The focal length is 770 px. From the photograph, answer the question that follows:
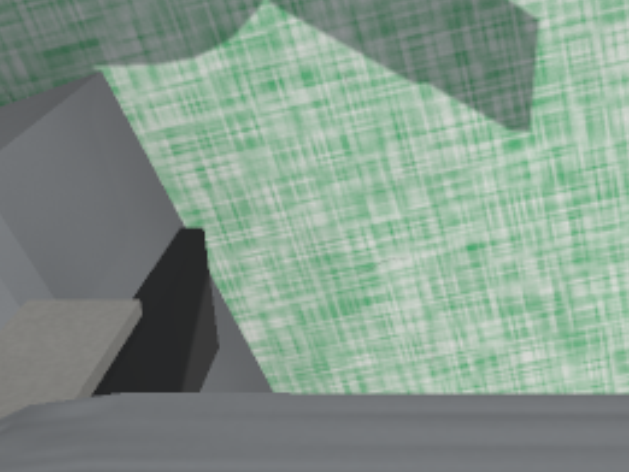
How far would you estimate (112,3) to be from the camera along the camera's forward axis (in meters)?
0.15

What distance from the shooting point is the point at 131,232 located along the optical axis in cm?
14.7

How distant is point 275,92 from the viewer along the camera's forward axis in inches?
5.98

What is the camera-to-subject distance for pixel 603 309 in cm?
16.7

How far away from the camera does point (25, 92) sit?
158 mm

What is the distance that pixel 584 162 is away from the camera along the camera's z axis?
151 millimetres

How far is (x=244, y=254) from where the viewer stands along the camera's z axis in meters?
0.17

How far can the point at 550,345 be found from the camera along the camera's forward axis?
0.17 meters

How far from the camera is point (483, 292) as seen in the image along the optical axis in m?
0.17
